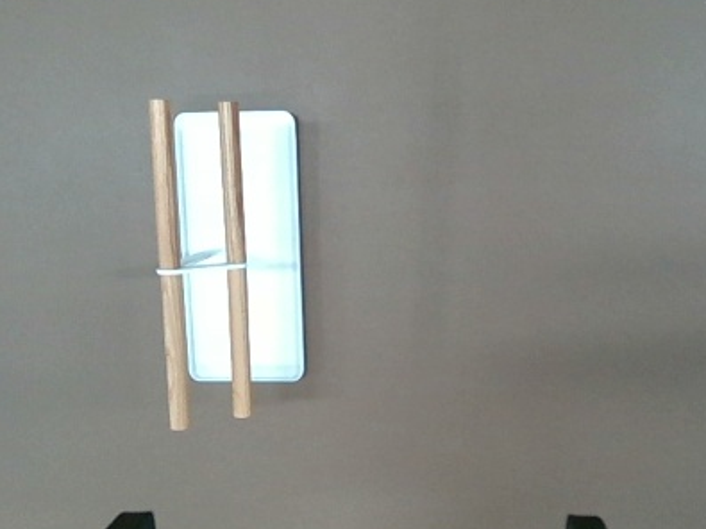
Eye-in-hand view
**How much distance separates the camera from point (x=603, y=197)? I need it in mm. Leave out the unit.**
601

**Less than 400 millimeters from the camera: is that where point (x=419, y=442) is? Return a boolean.**
false

**how far away is point (x=603, y=197) from point (x=612, y=158)
I need it in mm. Leave out the unit.**
35

**Say the depth of point (x=186, y=41). I need it in mm. Leave out the unit.**
625

**Camera distance of point (x=521, y=381)? I need it in mm. Leave out the unit.**
626

**distance camera point (x=612, y=158)
I need it in mm. Leave out the unit.**
596

**If I'm looking through this camera, how far away is point (x=140, y=302)? I need it in mm. Leave out the unit.**
656

**Tell me the distance from the viewpoint to point (x=120, y=186). I need it in mm. Leave out the unit.**
646

